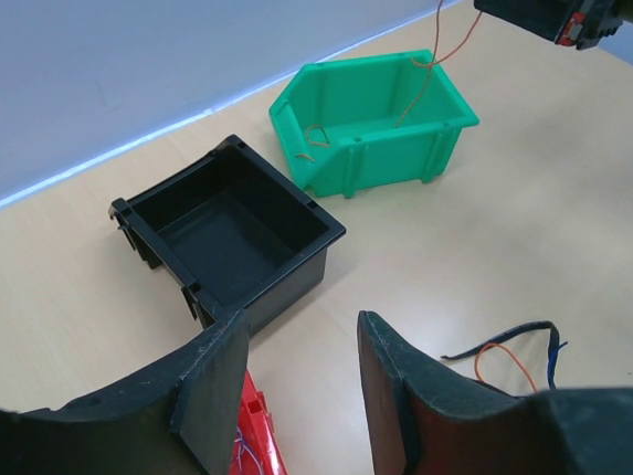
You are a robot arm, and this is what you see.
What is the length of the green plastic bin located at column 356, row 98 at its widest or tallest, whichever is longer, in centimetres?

Roughly 18.7 centimetres.

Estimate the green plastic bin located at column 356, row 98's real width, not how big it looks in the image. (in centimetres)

Probably around 13.1 centimetres.

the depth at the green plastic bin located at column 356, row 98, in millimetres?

Estimated at 479 millimetres.

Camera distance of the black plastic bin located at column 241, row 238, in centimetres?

It's roughly 41.2 centimetres from the lens.

